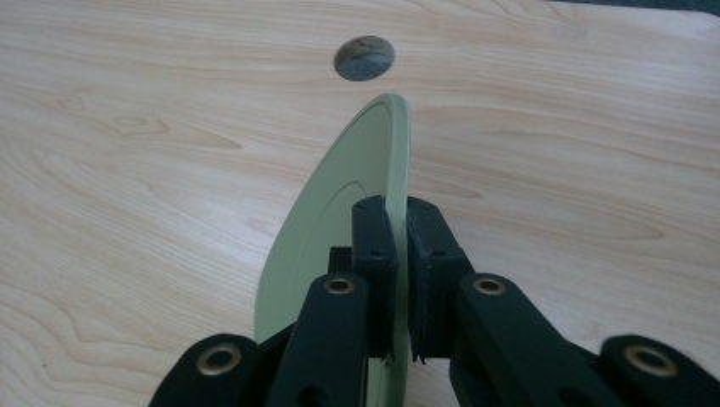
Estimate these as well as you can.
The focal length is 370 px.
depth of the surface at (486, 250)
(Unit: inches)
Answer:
8.4 inches
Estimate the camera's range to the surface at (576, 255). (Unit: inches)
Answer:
8.1 inches
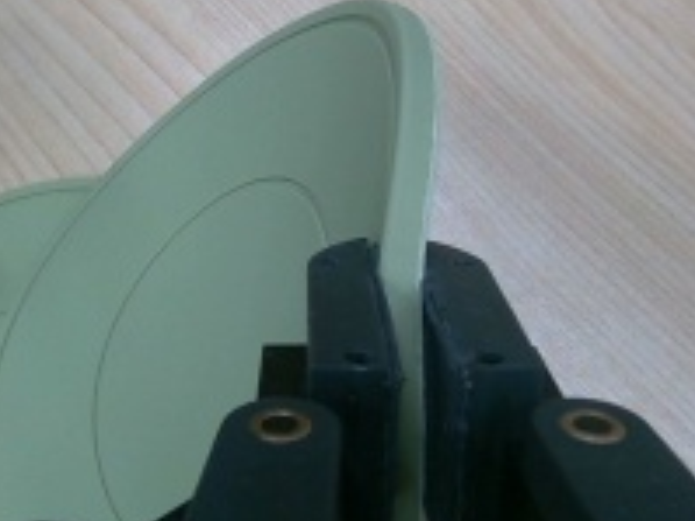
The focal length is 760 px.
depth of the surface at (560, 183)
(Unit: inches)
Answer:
8.2 inches
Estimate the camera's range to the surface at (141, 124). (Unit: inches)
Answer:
9.3 inches
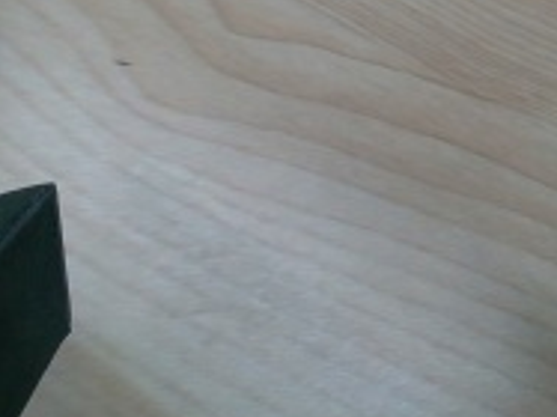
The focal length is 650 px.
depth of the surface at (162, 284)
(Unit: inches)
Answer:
4.7 inches
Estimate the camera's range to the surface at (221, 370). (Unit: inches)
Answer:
4.4 inches
